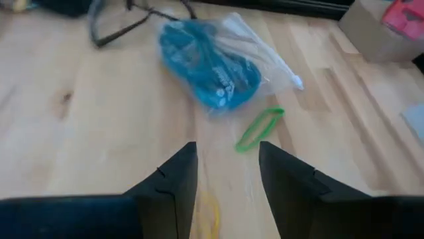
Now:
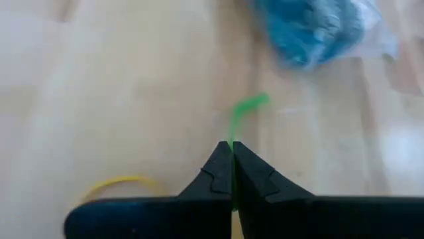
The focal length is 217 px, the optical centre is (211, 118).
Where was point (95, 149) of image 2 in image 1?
[86, 192]
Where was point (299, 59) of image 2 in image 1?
[213, 108]
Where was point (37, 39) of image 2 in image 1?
[47, 133]
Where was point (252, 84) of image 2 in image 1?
[189, 130]
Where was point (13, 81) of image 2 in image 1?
[35, 160]
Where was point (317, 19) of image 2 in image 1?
[219, 82]
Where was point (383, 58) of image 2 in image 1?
[294, 89]
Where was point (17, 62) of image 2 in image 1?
[36, 149]
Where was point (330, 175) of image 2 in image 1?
[254, 181]
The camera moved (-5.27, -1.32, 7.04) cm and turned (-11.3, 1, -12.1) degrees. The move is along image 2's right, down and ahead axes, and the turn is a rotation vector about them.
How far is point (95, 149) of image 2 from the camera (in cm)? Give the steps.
Same point in image 1: (86, 192)
Lens distortion: small
Without the rotation = (86, 192) rotated by (11.3, -1, 12.1) degrees = (77, 120)
Shift in y = 120 - 149 = -29 px
Pixels from centre = 120 - 118 = 2 px
Depth = (focal length * move down - pixels from centre * move ahead) / shift = (217 * (-1.32) - 2 * 7.04) / (-29) = (-286.44 - 14.08) / (-29) = -300.52 / (-29) = 10.4 cm
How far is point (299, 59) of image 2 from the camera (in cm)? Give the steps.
Same point in image 1: (213, 108)
Lens distortion: small
Without the rotation = (213, 108) rotated by (11.3, -1, 12.1) degrees = (216, 65)
Shift in x = 216 - 299 = -83 px
Pixels from centre = 216 - 211 = 5 px
Depth = (focal length * move right - pixels from centre * move ahead) / shift = (217 * (-5.27) - 5 * 7.04) / (-83) = (-1143.59 - 35.2) / (-83) = -1178.79 / (-83) = 14.2 cm
